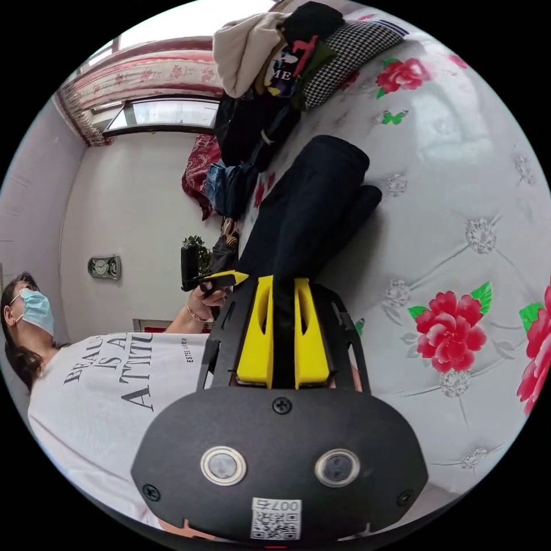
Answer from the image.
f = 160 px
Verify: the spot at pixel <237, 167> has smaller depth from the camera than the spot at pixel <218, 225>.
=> Yes
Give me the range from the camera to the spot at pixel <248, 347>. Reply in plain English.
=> Close to 7.0 centimetres.
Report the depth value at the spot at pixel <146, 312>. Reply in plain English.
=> 171.0 centimetres from the camera.
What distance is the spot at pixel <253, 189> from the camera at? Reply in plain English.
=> About 92.7 centimetres.
